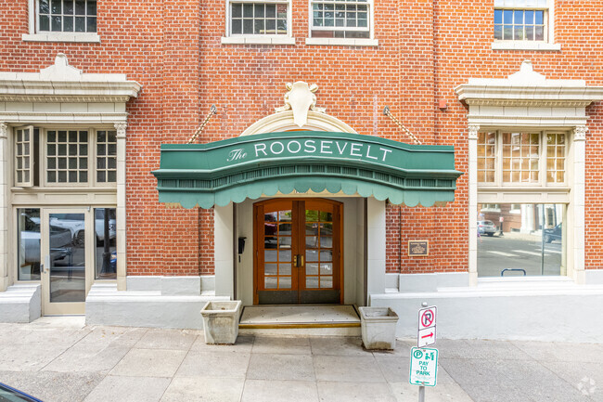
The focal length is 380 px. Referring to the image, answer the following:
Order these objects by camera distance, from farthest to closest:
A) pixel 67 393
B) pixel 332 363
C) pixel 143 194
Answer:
pixel 143 194, pixel 332 363, pixel 67 393

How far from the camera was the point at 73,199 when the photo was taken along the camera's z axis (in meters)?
8.02

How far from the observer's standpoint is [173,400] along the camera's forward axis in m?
5.17

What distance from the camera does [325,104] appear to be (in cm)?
793

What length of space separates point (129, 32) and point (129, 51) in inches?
15.1

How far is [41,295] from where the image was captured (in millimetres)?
8016

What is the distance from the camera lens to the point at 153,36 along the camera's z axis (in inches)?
309

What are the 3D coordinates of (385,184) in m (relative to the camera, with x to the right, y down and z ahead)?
(1.26, -0.25, 5.64)

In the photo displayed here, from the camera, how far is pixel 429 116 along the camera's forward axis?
7.97 m

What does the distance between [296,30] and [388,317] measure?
6104mm

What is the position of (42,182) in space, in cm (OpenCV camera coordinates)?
(-550, -39, 798)

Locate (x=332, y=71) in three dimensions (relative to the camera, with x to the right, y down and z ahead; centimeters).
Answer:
(66, -272, 794)

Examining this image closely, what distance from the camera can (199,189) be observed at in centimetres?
562

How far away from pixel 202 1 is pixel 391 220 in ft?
19.9

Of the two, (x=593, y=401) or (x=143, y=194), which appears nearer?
(x=593, y=401)

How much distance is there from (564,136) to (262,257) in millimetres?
7357

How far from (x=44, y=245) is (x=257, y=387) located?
5.74 meters

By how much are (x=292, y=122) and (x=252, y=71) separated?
1.36m

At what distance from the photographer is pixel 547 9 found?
333 inches

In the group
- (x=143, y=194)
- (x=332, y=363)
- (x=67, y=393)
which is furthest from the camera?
(x=143, y=194)

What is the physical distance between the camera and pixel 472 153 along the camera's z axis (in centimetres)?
800

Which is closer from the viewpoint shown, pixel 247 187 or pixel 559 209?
pixel 247 187

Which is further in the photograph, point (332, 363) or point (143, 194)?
point (143, 194)
